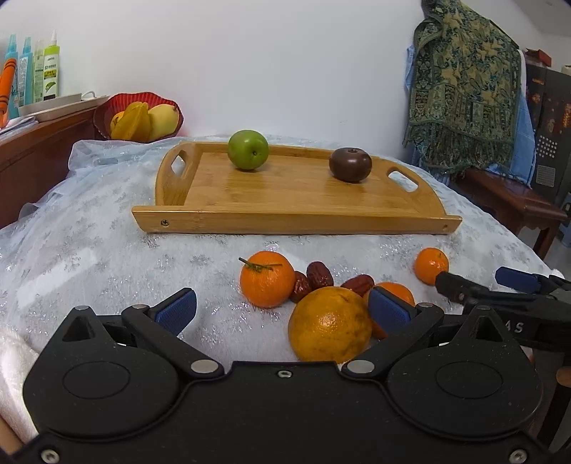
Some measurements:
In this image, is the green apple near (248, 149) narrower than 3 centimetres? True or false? false
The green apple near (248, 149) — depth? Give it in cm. 35.8 centimetres
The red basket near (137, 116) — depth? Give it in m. 0.438 metres
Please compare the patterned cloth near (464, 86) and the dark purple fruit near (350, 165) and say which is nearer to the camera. the dark purple fruit
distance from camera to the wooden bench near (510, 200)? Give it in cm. 54.2 centimetres
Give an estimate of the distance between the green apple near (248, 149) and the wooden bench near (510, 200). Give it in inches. 28.0 inches
